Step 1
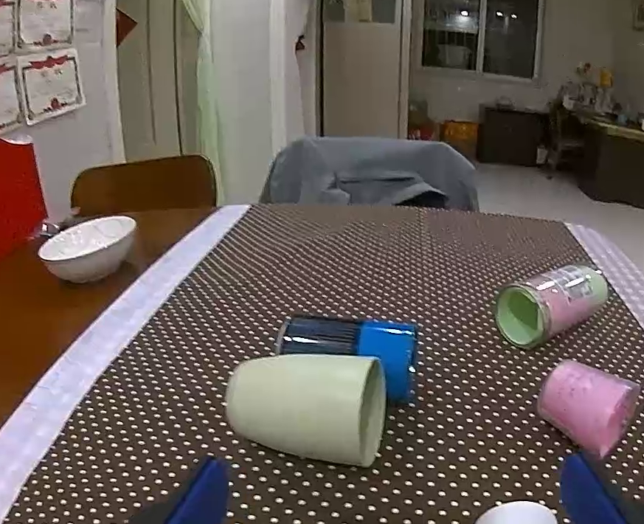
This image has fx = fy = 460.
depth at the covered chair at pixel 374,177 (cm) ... 106.6
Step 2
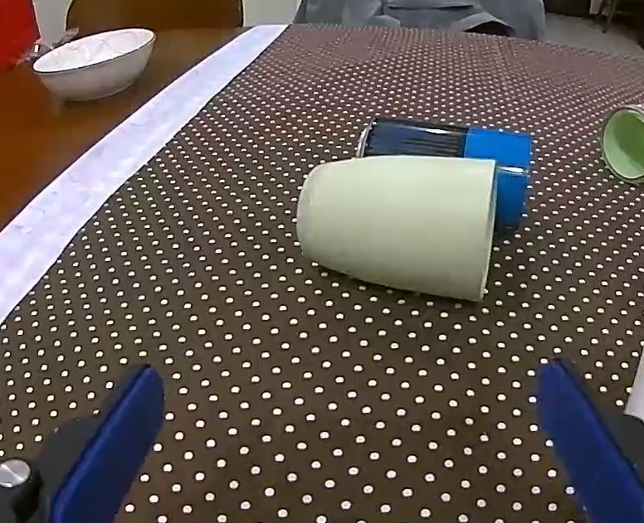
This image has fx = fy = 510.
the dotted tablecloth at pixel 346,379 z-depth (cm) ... 25.0
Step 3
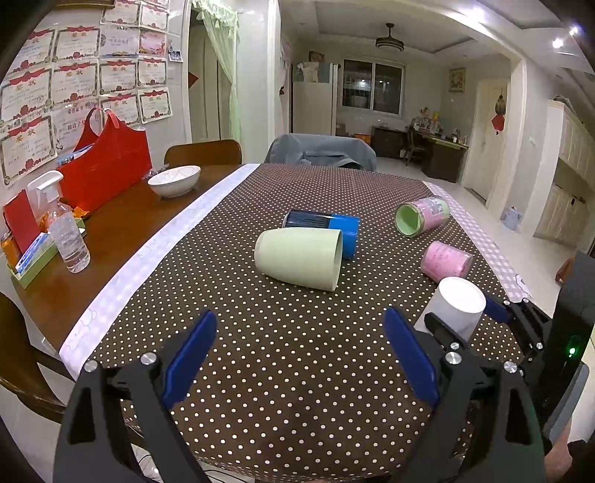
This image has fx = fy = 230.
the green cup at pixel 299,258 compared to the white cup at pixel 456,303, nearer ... white cup
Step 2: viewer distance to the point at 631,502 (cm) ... 6.6
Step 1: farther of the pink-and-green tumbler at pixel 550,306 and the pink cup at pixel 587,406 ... pink-and-green tumbler
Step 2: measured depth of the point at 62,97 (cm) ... 56.8
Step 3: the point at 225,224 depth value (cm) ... 44.2
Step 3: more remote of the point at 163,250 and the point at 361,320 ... point at 163,250
